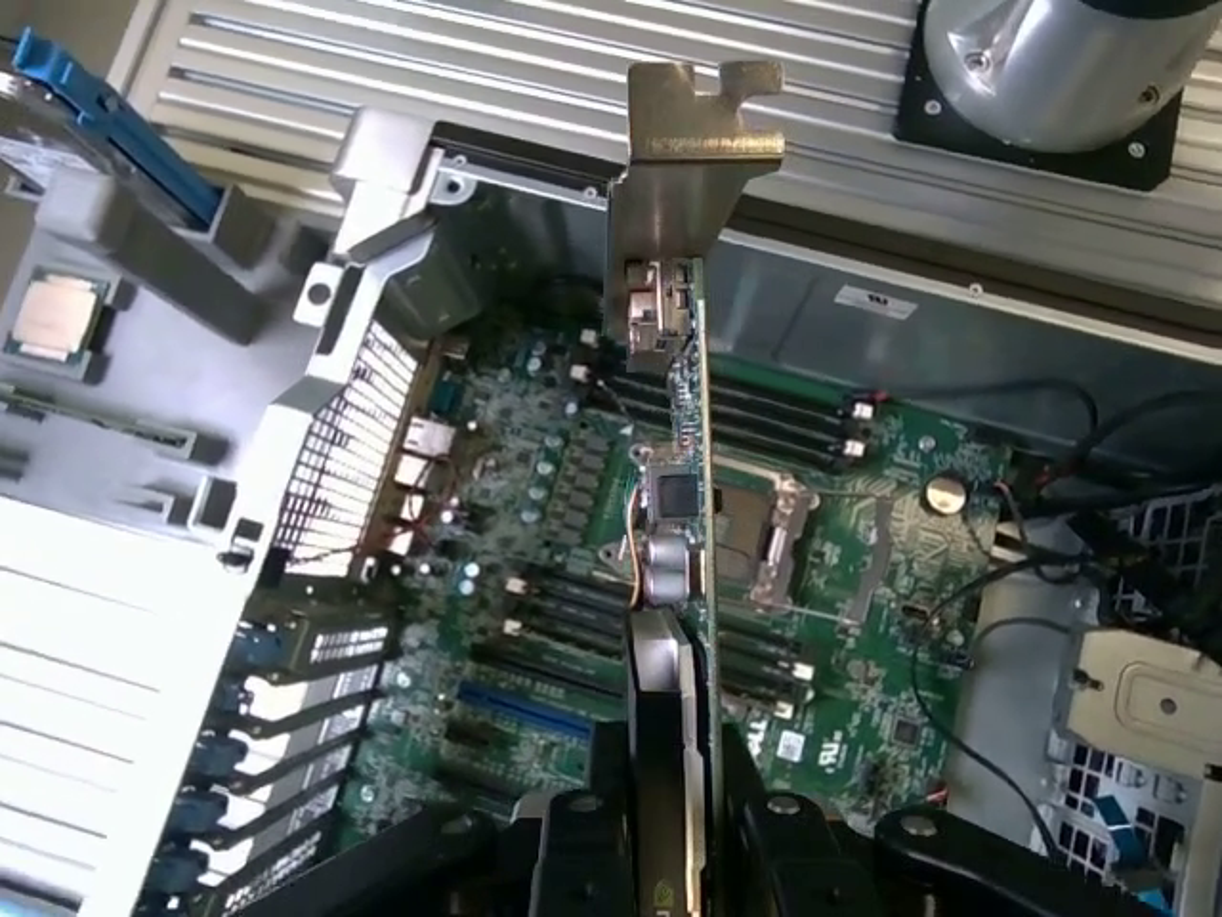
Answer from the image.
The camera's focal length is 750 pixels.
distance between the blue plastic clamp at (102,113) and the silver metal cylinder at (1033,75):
463 mm
